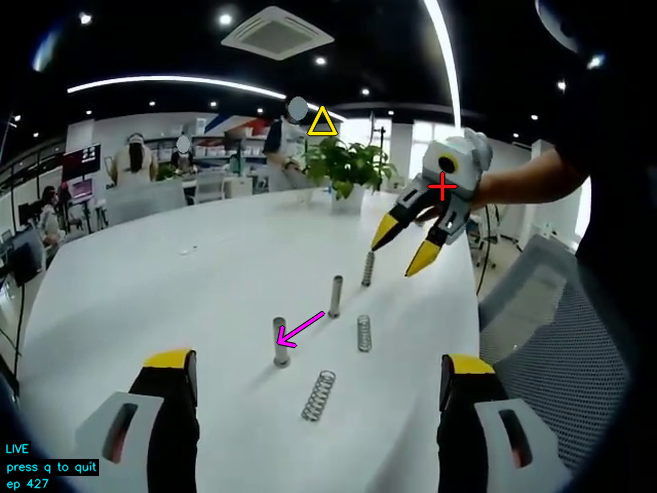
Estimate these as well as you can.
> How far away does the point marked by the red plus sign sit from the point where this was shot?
24.5cm
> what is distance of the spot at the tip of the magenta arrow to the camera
18.6cm
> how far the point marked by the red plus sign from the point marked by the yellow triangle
624.8cm
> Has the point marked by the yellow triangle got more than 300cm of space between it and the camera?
yep
